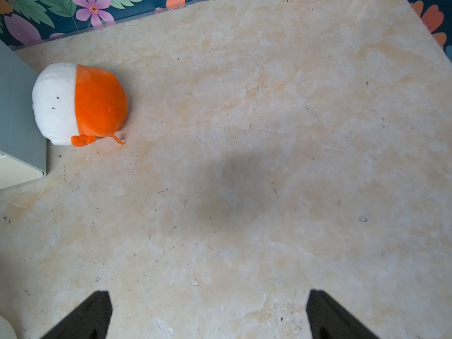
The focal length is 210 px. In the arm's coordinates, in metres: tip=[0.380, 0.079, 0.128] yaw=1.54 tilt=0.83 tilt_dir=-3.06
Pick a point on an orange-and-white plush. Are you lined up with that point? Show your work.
Orange-and-white plush: at (79, 97)
Where the gripper would land, going straight down: (214, 285)
Offset right in the image ≈ -0.133 m
Offset up in the image ≈ 0.169 m
Image right, in the arm's axes = (cos(yaw), sin(yaw)) = (cos(1.54), sin(1.54)) = (0.031, 1.000)
Image up, in the arm's axes = (-sin(yaw), cos(yaw)) = (-1.000, 0.031)
Move = offset right · image right + offset up · image up = -0.133 · (0.031, 1.000) + 0.169 · (-1.000, 0.031) = (-0.173, -0.128) m
Goal = tip + move = (0.380, 0.079) + (-0.173, -0.128) = (0.207, -0.049) m
Distance to move = √((-0.173)² + (-0.128)²) = 0.215 m
Lined up (within 0.02 m)? 0.215 ≥ 0.02, so no
